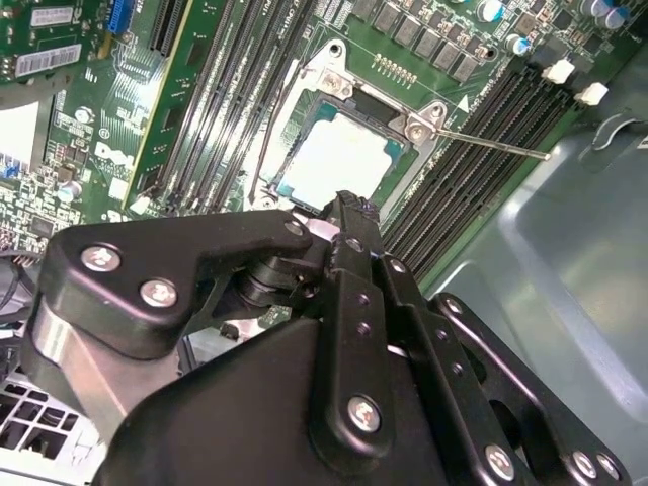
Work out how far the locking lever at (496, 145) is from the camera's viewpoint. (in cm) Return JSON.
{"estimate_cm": 19.9}
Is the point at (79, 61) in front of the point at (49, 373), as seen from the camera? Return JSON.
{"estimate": false}
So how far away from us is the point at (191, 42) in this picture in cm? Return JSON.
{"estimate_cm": 15.5}
